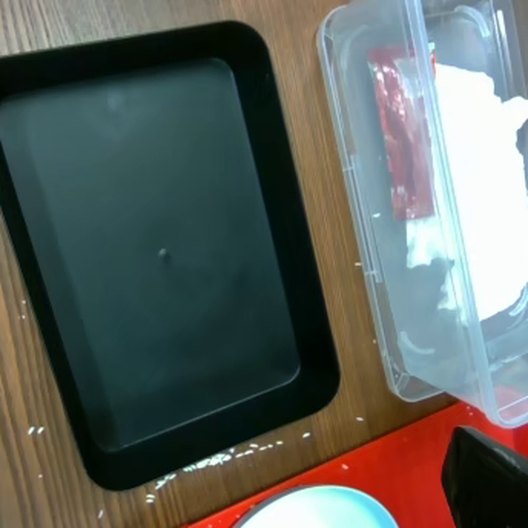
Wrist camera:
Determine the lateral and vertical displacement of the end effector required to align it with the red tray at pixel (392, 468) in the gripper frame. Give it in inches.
Right by 6.3 in and down by 10.4 in.

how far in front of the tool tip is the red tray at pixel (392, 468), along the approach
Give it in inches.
9.4 in.

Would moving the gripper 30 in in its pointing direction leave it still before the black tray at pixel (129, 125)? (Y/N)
N.

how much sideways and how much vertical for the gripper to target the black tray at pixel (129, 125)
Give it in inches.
Left by 2.0 in and up by 0.6 in.

